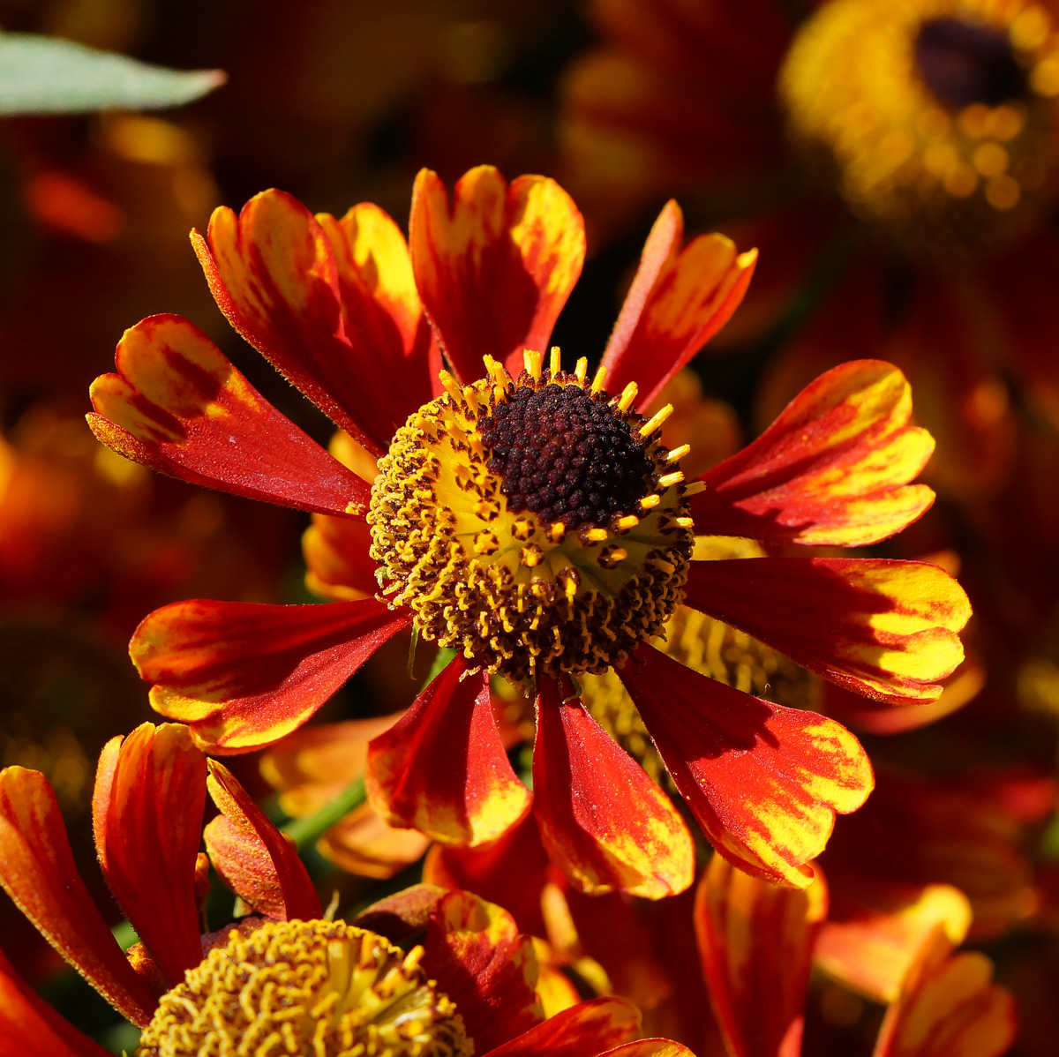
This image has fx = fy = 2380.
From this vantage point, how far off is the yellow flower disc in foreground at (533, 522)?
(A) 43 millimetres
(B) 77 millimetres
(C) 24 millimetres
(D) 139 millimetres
(D) 139 millimetres
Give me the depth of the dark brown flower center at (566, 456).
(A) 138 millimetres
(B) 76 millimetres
(A) 138 millimetres
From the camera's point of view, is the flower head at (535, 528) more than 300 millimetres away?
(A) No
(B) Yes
(A) No
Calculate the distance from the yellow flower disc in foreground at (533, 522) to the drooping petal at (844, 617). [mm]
21 millimetres
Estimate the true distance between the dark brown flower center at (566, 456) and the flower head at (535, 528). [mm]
5 millimetres
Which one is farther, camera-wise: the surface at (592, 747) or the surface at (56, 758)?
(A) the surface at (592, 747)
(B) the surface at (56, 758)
(B) the surface at (56, 758)
